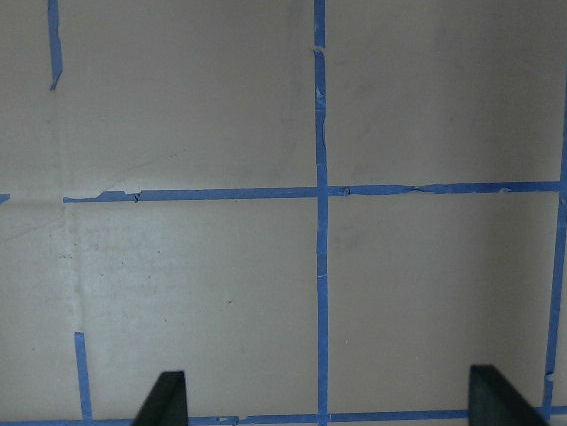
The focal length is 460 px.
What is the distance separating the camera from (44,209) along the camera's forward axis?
0.445 metres

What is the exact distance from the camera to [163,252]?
1.489ft

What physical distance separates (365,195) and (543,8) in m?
0.233

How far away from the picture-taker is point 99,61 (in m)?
0.423

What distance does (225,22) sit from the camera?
0.418m

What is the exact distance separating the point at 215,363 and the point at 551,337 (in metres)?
0.346

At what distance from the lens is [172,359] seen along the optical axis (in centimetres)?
47.3

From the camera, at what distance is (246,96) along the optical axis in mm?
430

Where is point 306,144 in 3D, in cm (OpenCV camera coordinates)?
(2.2, -6.5, 43.8)

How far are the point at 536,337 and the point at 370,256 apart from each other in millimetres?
195

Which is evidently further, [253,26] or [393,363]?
[393,363]

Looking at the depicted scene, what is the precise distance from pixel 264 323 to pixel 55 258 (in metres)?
0.214

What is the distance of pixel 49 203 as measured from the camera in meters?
0.444

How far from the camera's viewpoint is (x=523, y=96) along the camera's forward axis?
431 mm

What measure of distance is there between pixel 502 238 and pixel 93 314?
0.412m

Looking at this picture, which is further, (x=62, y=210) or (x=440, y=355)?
(x=440, y=355)

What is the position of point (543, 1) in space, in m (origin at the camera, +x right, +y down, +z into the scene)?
(0.236, -0.192, 0.416)

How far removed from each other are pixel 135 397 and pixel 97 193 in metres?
0.213

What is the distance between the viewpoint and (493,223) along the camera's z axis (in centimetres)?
45.2

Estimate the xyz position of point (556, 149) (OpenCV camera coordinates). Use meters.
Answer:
(0.261, -0.061, 0.440)

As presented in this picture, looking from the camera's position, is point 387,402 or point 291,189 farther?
point 387,402
